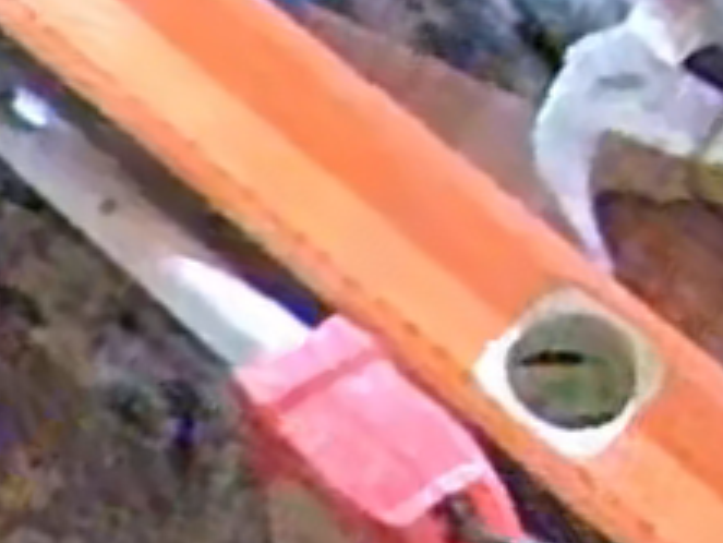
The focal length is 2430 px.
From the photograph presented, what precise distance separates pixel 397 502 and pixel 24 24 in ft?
0.653

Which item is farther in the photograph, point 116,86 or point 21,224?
point 21,224

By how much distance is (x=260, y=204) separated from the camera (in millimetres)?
666

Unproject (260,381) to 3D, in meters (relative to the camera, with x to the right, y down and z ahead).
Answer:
(-0.025, 0.027, 0.610)

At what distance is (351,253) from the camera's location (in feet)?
2.151

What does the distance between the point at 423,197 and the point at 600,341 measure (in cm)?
6.4

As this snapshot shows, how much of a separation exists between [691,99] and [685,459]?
12.4 cm

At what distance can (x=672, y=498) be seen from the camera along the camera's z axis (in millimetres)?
616

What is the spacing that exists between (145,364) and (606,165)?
0.145 m

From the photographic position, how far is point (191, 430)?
68.2 cm

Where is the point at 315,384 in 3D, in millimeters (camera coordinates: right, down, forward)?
(-11, 28, 607)

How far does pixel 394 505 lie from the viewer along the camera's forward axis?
579 mm

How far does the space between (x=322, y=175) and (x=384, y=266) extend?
0.113 feet

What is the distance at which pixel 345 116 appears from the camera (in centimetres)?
67.5

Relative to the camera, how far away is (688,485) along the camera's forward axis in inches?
24.36

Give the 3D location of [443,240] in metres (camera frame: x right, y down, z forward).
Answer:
(0.022, -0.008, 0.655)

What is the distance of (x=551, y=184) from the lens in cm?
69.5

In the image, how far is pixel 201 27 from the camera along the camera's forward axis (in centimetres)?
68.8

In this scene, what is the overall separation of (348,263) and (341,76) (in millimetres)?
59
